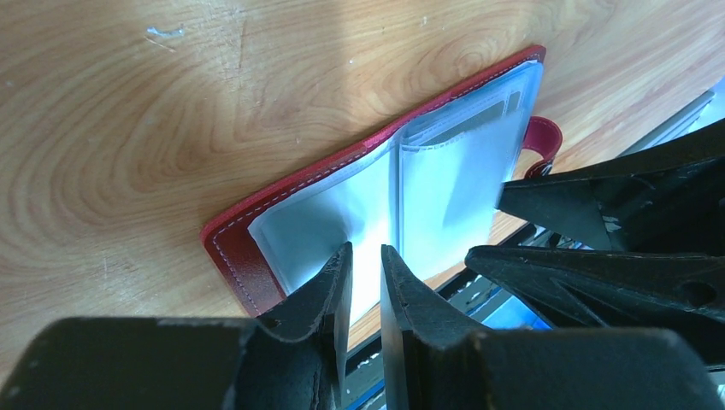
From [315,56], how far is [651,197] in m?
0.15

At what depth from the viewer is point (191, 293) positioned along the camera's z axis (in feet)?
0.39

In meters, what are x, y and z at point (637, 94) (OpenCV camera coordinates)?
(0.220, -0.094, 0.300)

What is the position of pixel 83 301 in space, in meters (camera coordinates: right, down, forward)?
(-0.075, 0.025, 0.096)

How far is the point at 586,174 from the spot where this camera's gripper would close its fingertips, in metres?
0.10

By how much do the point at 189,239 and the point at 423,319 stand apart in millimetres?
71

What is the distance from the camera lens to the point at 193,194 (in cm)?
9.9

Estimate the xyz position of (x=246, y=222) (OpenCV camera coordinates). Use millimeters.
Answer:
(-37, 4, 112)

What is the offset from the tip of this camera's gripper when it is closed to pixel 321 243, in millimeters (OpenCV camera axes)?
(-17, -4, -10)

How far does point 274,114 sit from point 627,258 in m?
0.13

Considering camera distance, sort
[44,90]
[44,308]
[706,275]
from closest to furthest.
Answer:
[44,90], [44,308], [706,275]

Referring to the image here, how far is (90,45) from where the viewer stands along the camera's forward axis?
67 millimetres

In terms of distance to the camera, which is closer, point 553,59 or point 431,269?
point 553,59

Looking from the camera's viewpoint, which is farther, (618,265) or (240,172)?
(618,265)

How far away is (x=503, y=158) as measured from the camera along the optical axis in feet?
0.60

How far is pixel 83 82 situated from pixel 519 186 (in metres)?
0.17

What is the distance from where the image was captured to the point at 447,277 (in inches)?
10.38

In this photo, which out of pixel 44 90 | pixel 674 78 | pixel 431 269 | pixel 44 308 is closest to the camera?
pixel 44 90

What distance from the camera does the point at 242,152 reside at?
0.330 feet

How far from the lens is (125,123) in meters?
0.08

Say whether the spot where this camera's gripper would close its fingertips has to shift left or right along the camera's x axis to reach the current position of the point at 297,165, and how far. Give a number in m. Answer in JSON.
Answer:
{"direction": "left", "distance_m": 0.021}

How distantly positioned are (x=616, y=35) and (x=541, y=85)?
69 mm

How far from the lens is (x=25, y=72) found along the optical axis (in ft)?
0.21

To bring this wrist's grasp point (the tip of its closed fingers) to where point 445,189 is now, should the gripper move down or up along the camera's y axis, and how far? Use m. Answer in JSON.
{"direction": "up", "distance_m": 0.026}

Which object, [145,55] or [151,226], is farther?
[151,226]

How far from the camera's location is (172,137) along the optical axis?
86 millimetres

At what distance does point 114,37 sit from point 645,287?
15.9cm
